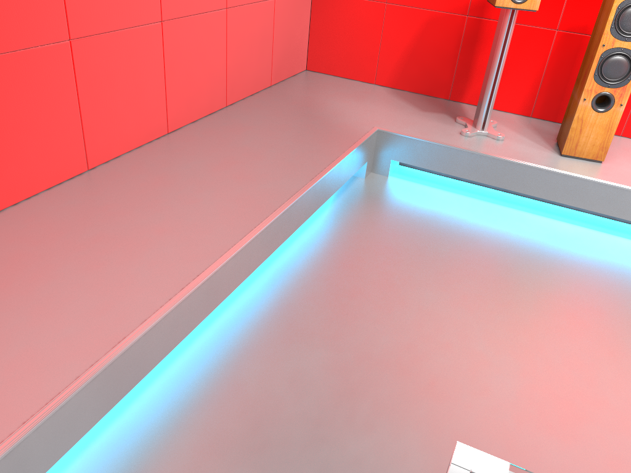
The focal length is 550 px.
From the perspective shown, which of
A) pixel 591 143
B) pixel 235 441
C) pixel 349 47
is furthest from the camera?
pixel 349 47

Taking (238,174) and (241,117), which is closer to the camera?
(238,174)

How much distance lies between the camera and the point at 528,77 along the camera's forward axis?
3.19 meters

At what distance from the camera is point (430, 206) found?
8.90 feet

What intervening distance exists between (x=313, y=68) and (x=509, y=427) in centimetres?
280

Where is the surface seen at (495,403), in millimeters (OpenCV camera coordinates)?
(541, 502, 1645)

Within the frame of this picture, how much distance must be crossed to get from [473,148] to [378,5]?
122cm

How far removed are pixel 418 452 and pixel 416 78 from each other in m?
2.57

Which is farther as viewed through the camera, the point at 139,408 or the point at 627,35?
the point at 627,35

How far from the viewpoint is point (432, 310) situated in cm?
201

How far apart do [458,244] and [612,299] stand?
2.09 feet

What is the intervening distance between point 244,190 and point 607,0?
1881 mm

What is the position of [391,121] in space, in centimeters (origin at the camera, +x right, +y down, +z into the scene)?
(42, -63, 300)

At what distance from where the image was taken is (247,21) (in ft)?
9.54

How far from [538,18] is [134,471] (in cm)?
298

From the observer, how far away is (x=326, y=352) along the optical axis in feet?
5.80

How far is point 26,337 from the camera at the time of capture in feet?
4.47

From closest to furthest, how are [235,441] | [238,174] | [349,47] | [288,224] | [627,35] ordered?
1. [235,441]
2. [288,224]
3. [238,174]
4. [627,35]
5. [349,47]

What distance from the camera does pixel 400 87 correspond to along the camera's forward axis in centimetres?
353

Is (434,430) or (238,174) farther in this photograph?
(238,174)

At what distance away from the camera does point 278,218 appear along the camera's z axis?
201cm

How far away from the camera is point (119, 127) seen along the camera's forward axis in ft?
7.42

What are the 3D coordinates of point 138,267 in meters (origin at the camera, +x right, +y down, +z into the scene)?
(-0.54, 0.09, 1.65)
